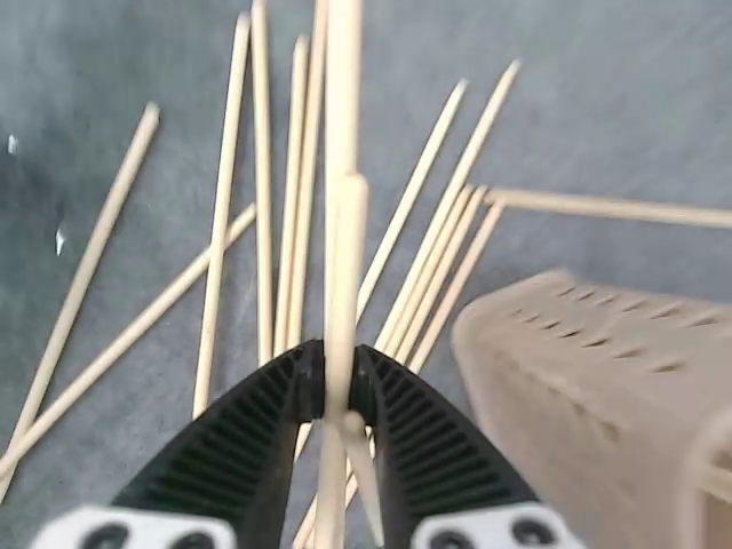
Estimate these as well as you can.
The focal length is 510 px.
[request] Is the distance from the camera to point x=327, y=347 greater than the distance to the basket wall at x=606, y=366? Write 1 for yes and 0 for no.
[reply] 0
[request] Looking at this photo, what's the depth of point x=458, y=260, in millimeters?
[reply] 261 mm
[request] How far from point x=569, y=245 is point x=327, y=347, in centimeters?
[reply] 19.1 cm
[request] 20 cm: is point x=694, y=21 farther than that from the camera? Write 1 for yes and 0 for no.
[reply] 1
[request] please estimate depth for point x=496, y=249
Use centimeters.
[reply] 26.7 cm
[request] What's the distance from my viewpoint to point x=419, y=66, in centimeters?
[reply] 25.1 cm
